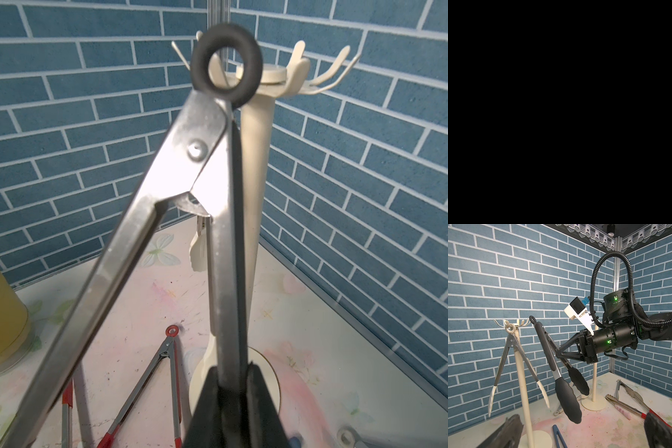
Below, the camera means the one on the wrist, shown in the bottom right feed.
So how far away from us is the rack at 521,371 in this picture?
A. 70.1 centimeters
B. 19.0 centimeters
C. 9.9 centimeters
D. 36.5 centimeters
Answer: D.
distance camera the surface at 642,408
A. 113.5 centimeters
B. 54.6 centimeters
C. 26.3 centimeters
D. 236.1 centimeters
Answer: B.
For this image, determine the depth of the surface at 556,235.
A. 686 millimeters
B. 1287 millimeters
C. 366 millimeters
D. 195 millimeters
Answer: A.
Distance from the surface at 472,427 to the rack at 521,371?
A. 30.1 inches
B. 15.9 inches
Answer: B.
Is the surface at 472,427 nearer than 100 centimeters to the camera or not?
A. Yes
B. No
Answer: A.
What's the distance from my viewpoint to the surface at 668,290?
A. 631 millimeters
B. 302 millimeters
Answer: A.
